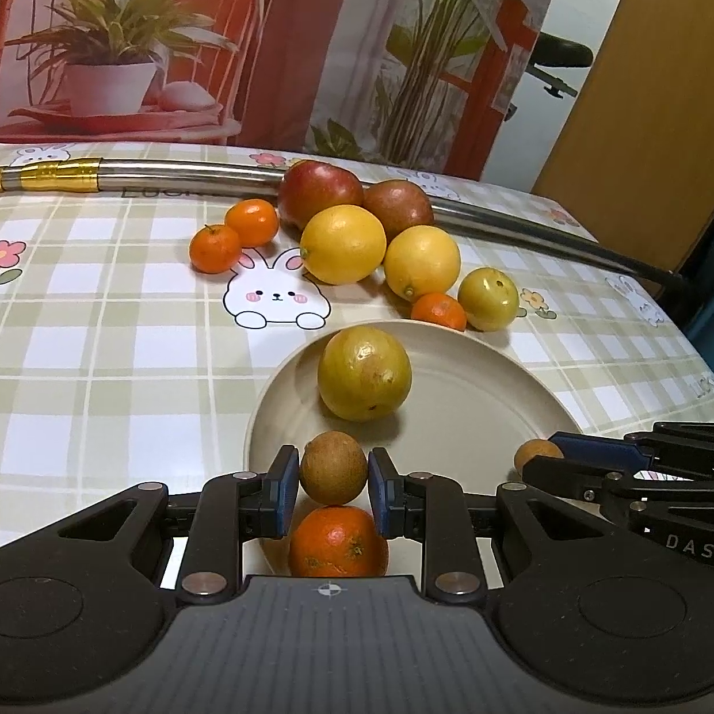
Prompt: If a cord tied at the lens exactly reached the yellow-green fruit at (365, 367), would it be too short for the brownish-red fruit at (310, 185)?
Response: yes

Prompt: If both were identical tools, which would look larger to this wrist camera, the brownish-red fruit at (310, 185) or the yellow-green fruit at (365, 367)?
Response: the yellow-green fruit

Prompt: Taking the top-left corner as the origin, which would have the minimum y pixel coordinate, the brownish-red fruit at (310, 185) or the yellow-green fruit at (365, 367)?
Response: the brownish-red fruit

